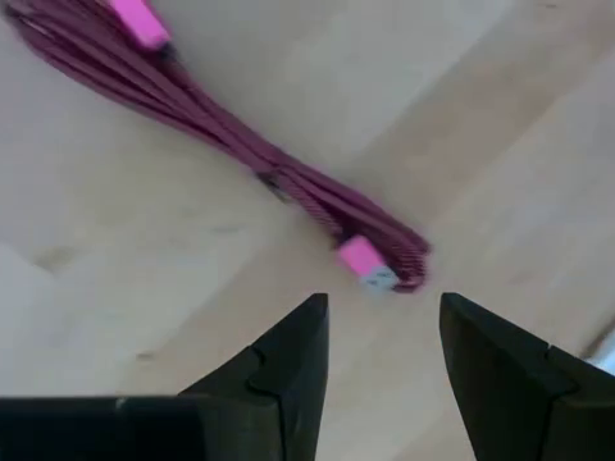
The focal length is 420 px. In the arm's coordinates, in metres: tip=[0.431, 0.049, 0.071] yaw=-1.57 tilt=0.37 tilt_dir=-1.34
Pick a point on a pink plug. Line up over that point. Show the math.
Pink plug: pixel (367, 264)
Spot straight below the gripper: (308, 238)
Offset right in the picture: about 0.022 m
Offset up in the picture: about -0.010 m
Picture right, in the arm's axes = (cos(yaw), sin(yaw)) = (cos(-1.57), sin(-1.57)) = (0.001, -1.000)
Picture up, in the arm's axes = (-sin(yaw), cos(yaw)) = (1.000, 0.001)
Move = offset right * picture right + offset up * picture up = 0.022 * (0.001, -1.000) + (-0.010) * (1.000, 0.001) = (-0.010, -0.022) m
Goal = tip + move = (0.431, 0.049) + (-0.010, -0.022) = (0.421, 0.027) m
Distance to move = sqrt((-0.010)^2 + (-0.022)^2) = 0.024 m
Lined up to begin with (within 0.02 m)? 0.024 >= 0.02, so no
